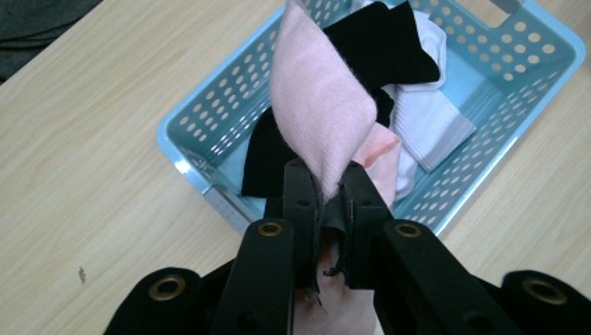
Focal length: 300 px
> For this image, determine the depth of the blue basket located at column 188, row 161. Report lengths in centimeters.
23.1 cm
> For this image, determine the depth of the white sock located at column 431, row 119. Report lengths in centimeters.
30.6 cm
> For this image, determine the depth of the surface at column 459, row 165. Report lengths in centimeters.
27.4 cm
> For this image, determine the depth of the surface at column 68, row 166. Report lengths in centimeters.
31.3 cm
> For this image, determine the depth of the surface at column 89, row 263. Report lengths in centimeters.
29.7 cm
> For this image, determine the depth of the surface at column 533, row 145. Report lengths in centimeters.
31.6 cm
